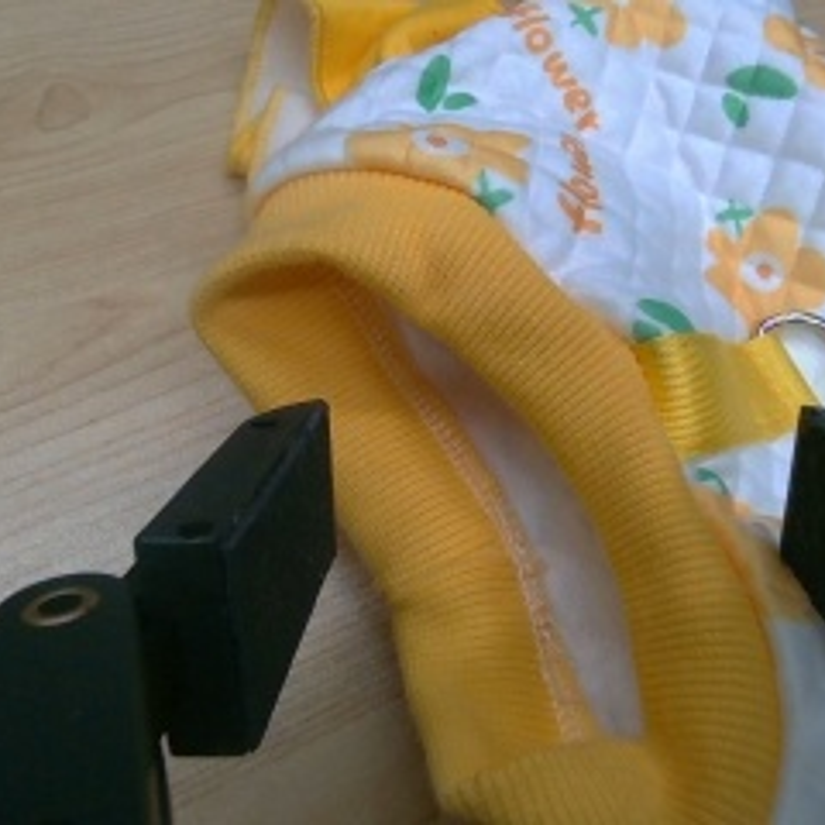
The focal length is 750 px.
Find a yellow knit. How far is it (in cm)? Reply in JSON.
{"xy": [369, 249], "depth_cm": 11.2}
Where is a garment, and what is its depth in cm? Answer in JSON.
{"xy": [617, 180], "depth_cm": 14.0}
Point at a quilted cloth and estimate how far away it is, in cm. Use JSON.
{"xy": [658, 128], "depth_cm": 15.9}
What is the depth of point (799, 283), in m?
0.155
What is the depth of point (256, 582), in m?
0.072
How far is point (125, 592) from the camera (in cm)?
6.6
